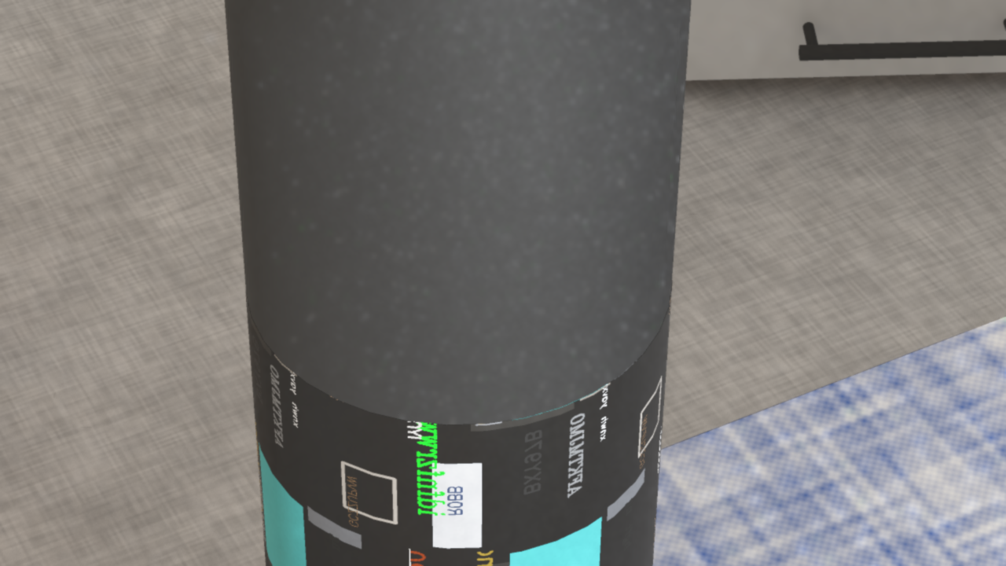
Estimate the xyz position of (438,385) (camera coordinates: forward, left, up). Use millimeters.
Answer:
(514, 12, -20)

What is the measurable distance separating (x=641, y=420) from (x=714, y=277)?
1.221 metres

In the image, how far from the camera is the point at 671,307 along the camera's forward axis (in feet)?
5.717

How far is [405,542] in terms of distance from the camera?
0.545m

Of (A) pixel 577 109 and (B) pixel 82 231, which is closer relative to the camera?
(A) pixel 577 109

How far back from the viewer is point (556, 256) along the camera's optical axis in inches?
19.59

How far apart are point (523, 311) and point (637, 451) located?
0.064m

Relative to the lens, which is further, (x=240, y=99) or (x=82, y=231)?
(x=82, y=231)

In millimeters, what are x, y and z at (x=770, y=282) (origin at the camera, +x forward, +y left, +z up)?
(1762, -176, 0)

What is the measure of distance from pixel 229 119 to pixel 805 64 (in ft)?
1.338

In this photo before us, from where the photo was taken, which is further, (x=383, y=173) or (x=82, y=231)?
(x=82, y=231)

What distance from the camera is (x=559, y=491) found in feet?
1.775

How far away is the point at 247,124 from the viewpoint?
50.2 cm

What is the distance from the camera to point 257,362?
1.801 ft

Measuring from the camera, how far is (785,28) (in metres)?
1.868

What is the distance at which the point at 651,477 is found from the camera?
57.2 centimetres

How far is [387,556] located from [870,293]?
4.050ft

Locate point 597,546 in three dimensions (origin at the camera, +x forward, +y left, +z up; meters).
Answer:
(0.561, -0.020, -0.055)

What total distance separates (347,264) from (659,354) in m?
0.079

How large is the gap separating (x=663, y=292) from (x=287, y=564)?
0.349ft

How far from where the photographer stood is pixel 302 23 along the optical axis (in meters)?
0.475
